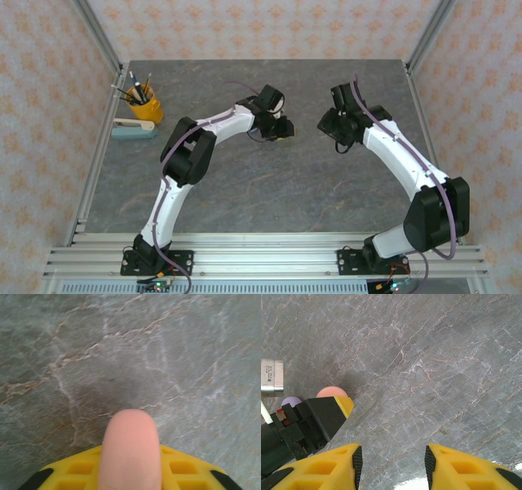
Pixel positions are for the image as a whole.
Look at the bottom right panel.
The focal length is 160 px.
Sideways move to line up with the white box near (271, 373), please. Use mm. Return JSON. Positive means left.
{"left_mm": 143}
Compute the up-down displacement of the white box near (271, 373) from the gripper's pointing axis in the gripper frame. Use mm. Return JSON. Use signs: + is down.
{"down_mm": -9}
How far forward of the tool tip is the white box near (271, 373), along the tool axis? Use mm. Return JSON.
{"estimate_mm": 106}
